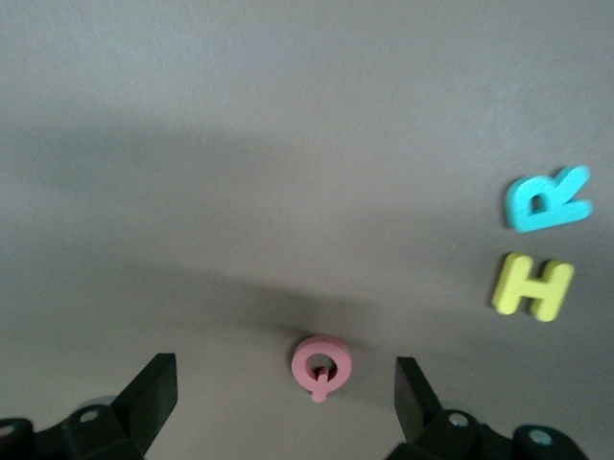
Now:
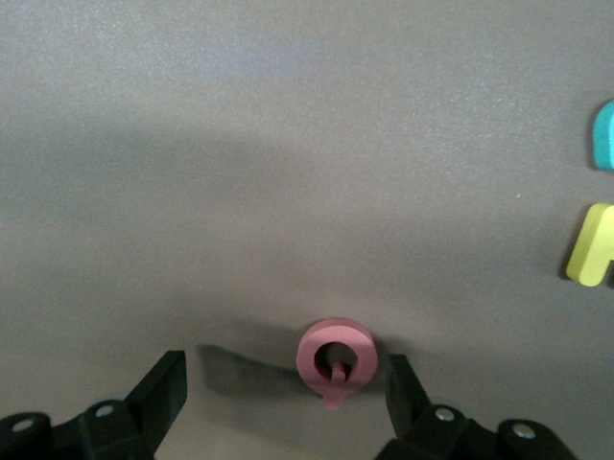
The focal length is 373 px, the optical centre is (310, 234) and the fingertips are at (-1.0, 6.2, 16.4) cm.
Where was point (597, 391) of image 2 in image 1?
[518, 391]
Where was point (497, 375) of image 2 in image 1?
[442, 377]
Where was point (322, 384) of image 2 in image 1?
[310, 383]
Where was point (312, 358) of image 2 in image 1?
[303, 364]
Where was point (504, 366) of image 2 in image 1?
[446, 371]
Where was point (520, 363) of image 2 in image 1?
[458, 369]
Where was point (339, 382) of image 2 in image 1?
[323, 383]
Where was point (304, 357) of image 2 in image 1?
[297, 363]
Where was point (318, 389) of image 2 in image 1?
[307, 387]
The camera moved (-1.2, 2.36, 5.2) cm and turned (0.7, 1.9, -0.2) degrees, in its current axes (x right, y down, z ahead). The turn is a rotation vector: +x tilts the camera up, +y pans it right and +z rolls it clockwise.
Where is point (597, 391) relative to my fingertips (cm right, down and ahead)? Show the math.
Match in image 1: (518, 391)
Lens distortion: small
With the camera's turn undone = (518, 391) rotated by (-0.7, -1.9, 0.2) degrees = (503, 394)
Parallax in x = 503 − 597 = -94 px
Pixels from centre = 503 − 310 = 193 px
Depth = (focal length × move right − pixels from centre × move ahead) / parallax = (373 × (-1.2) − 193 × 5.2) / (-94) = (-447.6 − 1003.6) / (-94) = -1451.2 / (-94) = 15.4 cm
Right of the camera ≈ 12.0 cm
Down from the camera ≈ 6.6 cm
From the fingertips = (right, down, depth) − fingertips = (12.0, 6.6, 15.4) − (-1.0, 6.2, 16.4) = (13.0, 0.4, -1.0) cm
Between the fingers? no
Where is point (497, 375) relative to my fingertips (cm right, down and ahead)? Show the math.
Match in image 1: (442, 377)
Lens distortion: small
With the camera's turn undone = (442, 377) rotated by (-0.7, -1.9, 0.2) degrees = (428, 381)
Parallax in x = 428 − 497 = -69 px
Pixels from centre = 428 − 310 = 118 px
Depth = (focal length × move right − pixels from centre × move ahead) / parallax = (373 × (-1.2) − 118 × 5.2) / (-69) = (-447.6 − 613.6) / (-69) = -1061.2 / (-69) = 15.4 cm
Right of the camera = (x − centre x) × depth / focal length = (497 − 310) × 15.4 / 373 = 7.7 cm
Down from the camera = (y − centre y) × depth / focal length = (375 − 234) × 15.4 / 373 = 5.8 cm
From the fingertips = (right, down, depth) − fingertips = (7.7, 5.8, 15.4) − (-1.0, 6.2, 16.4) = (8.7, -0.4, -1.0) cm
Between the fingers? no
